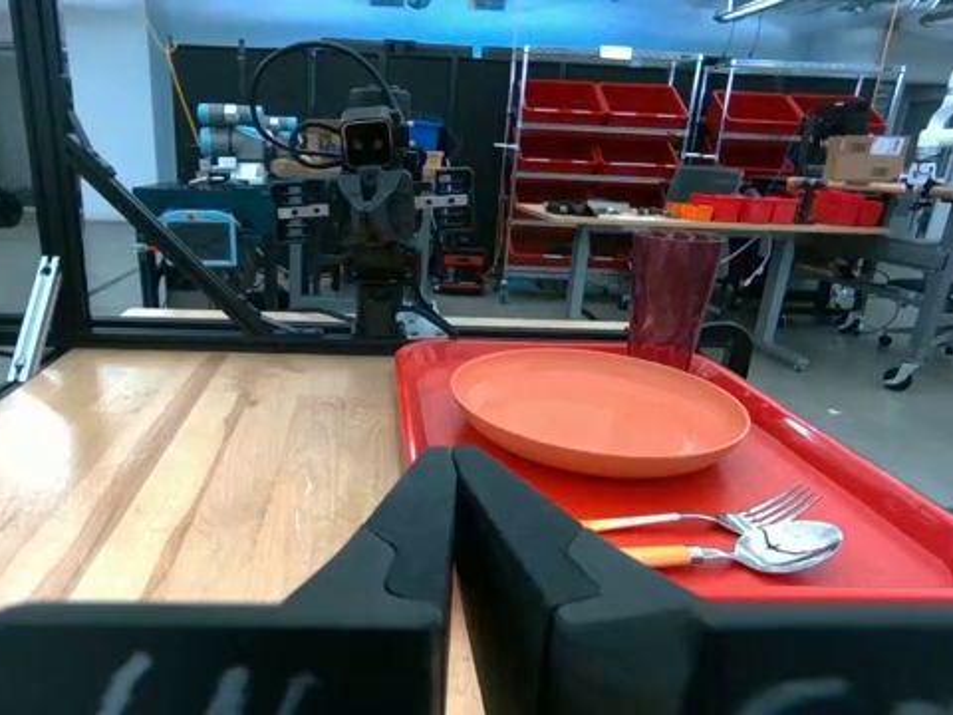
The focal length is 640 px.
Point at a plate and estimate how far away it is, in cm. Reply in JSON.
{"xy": [600, 406], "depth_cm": 60.8}
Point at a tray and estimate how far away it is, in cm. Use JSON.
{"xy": [916, 537], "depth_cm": 41.2}
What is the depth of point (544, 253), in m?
3.978
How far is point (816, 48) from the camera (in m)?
4.408
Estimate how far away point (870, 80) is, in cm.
440.5
